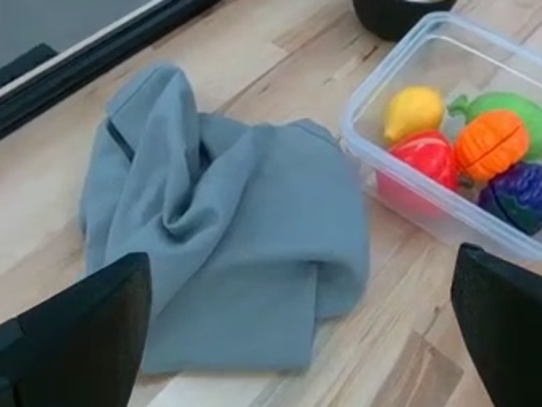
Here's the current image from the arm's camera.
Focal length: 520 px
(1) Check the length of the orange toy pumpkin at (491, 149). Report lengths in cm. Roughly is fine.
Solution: 5 centimetres
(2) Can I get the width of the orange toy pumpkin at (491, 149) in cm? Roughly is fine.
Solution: 4 centimetres
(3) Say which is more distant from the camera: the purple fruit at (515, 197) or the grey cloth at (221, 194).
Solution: the purple fruit
